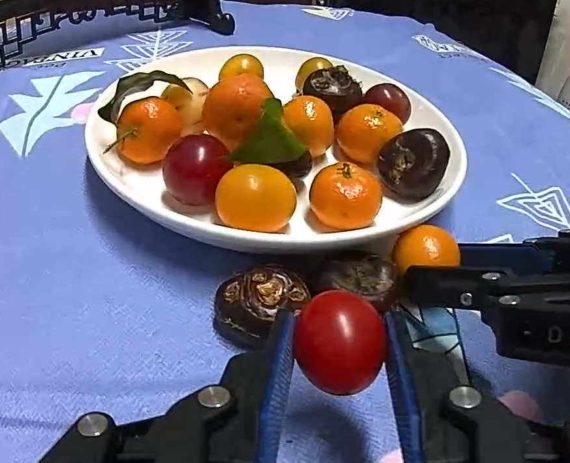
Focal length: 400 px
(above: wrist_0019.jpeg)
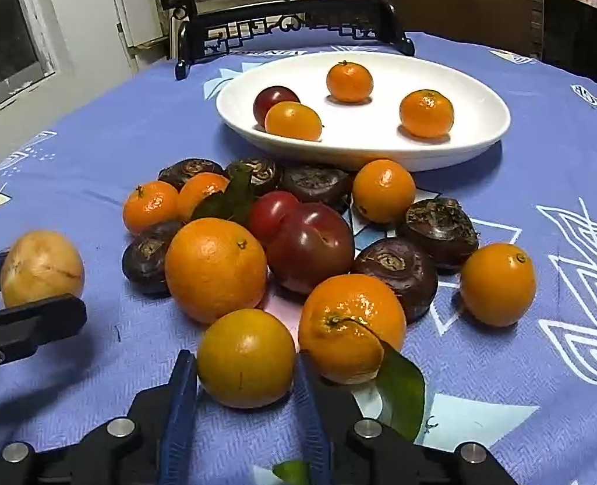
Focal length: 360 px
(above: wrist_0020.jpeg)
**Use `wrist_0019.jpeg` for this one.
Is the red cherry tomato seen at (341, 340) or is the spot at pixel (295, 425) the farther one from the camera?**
The spot at pixel (295, 425) is more distant.

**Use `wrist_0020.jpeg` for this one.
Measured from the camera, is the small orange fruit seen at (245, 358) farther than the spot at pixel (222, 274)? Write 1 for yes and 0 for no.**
0

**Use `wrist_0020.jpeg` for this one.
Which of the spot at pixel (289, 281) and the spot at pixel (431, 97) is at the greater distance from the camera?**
Probably the spot at pixel (431, 97).

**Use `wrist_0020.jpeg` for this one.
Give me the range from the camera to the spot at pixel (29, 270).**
Looks like 10.8 cm.

